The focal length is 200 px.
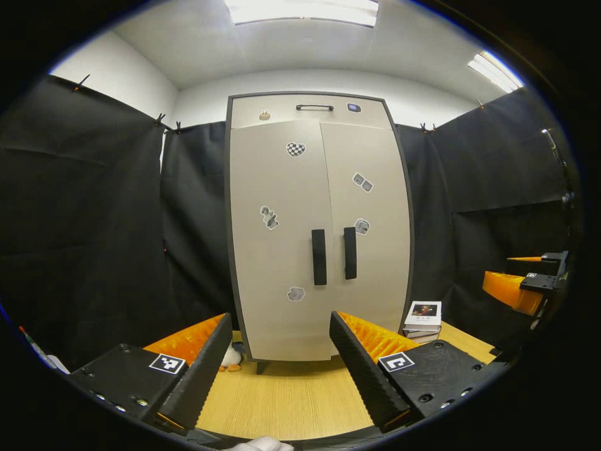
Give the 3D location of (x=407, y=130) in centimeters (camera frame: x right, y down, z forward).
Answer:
(73.8, -72.3, 107.3)

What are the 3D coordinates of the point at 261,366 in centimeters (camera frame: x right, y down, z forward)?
(-13.5, 61.5, 58.3)

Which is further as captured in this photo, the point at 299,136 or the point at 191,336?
the point at 299,136

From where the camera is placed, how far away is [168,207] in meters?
1.02

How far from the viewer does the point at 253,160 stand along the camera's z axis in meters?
0.48

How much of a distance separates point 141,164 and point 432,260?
5.885ft

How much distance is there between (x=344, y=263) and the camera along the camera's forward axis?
1.605 feet

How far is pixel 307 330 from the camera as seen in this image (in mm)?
482

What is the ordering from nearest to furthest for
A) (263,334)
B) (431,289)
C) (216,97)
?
(263,334) < (431,289) < (216,97)

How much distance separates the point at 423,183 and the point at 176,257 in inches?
62.14

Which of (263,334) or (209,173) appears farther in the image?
(209,173)

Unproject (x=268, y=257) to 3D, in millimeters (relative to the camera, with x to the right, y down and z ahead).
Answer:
(-78, 88, 477)

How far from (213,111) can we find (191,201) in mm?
1231

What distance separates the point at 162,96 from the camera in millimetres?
1285

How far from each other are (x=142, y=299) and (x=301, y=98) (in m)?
1.21

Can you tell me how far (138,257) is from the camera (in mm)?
753

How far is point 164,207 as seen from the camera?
3.313 ft

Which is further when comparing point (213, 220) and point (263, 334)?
point (213, 220)

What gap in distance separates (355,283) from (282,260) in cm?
20.5

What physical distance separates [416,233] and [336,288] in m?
0.80

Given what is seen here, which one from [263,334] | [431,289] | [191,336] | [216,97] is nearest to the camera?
[191,336]

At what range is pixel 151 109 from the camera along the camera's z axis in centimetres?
118.0

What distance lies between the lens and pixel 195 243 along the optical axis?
1.03m
